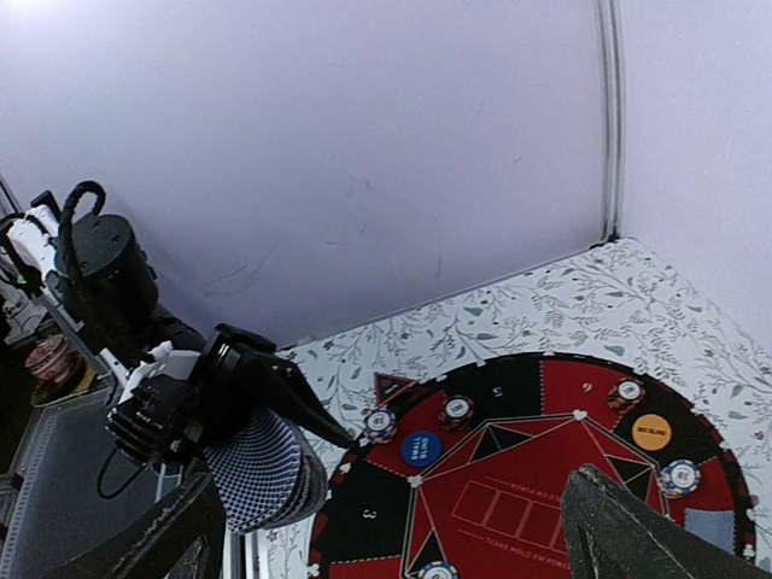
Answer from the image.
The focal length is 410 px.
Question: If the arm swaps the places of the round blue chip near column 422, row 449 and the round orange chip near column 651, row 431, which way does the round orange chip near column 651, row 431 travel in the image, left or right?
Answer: Left.

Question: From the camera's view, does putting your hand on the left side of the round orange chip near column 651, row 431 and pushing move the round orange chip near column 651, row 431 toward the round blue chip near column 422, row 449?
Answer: No.

